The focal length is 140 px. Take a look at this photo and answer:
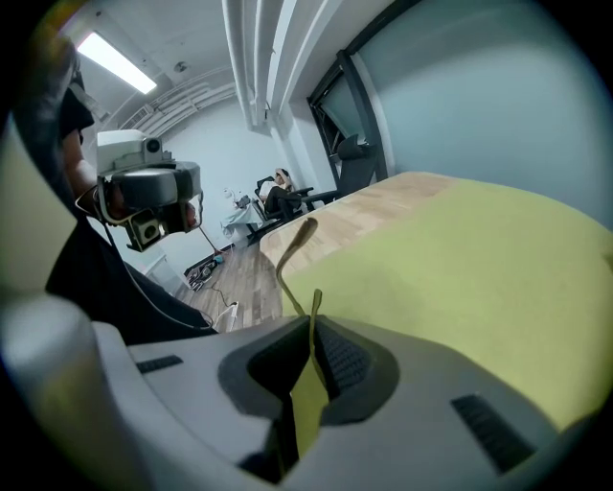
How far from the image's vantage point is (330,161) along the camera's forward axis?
1861mm

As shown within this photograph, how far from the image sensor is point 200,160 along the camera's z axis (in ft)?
6.84

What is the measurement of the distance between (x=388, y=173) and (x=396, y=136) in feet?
1.09

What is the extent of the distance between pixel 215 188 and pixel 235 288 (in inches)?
76.22

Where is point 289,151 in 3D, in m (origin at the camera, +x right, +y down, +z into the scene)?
(-0.344, -1.566, 2.243)

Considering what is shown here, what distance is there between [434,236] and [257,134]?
3072mm

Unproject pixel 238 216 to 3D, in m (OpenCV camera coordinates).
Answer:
(-1.127, -0.423, 2.150)

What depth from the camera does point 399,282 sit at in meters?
0.18

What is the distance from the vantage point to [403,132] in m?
0.81

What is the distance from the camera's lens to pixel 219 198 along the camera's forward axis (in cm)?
241.8

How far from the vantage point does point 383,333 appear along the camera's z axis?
2.61 inches

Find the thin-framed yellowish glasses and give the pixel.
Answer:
(306, 232)

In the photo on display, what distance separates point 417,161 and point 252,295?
188.8 centimetres

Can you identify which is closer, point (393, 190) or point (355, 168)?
point (393, 190)

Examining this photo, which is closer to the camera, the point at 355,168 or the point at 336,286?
the point at 336,286

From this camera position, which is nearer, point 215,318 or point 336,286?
point 336,286

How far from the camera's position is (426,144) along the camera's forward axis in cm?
70.2

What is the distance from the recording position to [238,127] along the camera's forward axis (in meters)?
2.08
